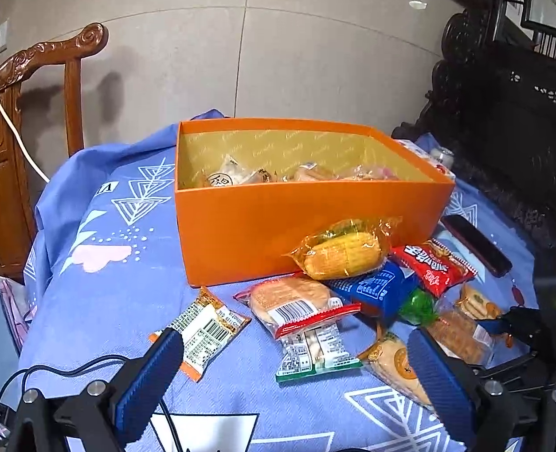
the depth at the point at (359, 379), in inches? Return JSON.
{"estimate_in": 8.2}
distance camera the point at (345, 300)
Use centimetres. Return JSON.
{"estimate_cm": 25.0}
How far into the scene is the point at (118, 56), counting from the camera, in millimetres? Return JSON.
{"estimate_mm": 439}
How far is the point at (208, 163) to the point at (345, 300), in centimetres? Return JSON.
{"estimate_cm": 29.7}
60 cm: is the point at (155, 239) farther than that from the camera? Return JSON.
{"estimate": false}
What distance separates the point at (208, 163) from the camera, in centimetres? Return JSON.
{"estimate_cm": 41.7}
